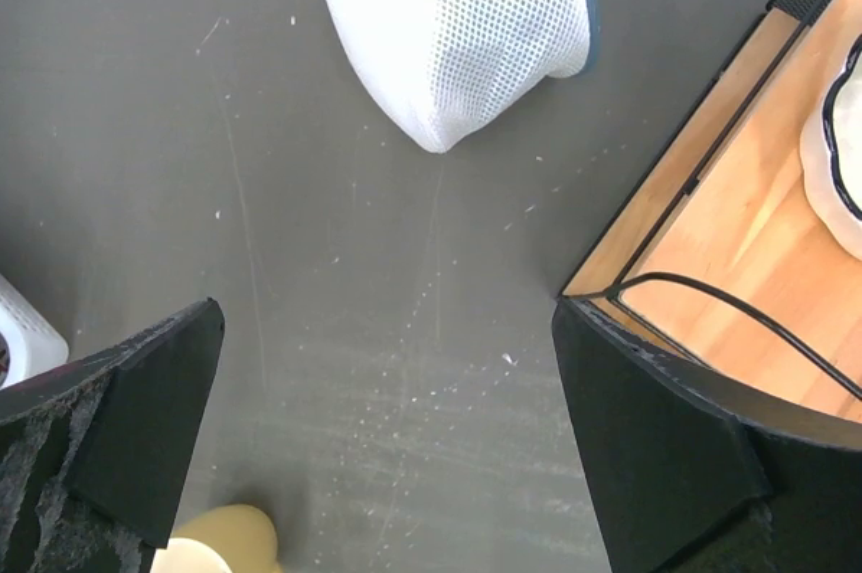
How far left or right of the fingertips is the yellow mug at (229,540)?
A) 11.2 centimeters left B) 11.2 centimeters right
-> A
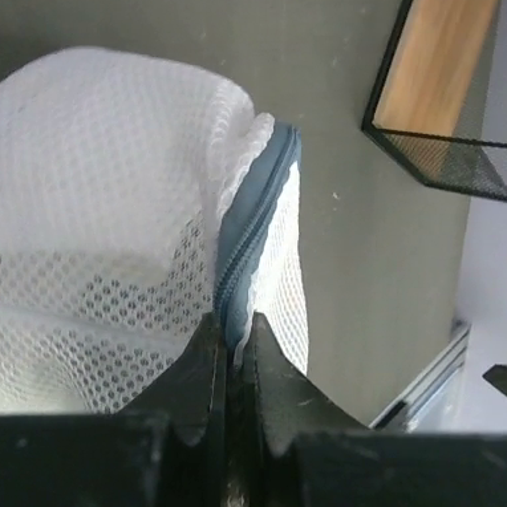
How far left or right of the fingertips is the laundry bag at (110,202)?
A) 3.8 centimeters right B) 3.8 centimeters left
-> B
